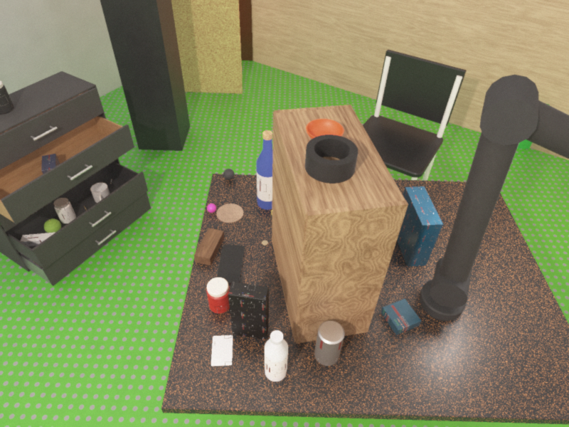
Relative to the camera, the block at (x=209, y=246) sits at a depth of 1.35 meters.
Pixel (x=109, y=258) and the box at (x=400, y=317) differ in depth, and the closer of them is the box at (x=400, y=317).
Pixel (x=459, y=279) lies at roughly 1.13 meters from the camera.
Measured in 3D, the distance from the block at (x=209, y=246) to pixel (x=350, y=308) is 0.51 meters.
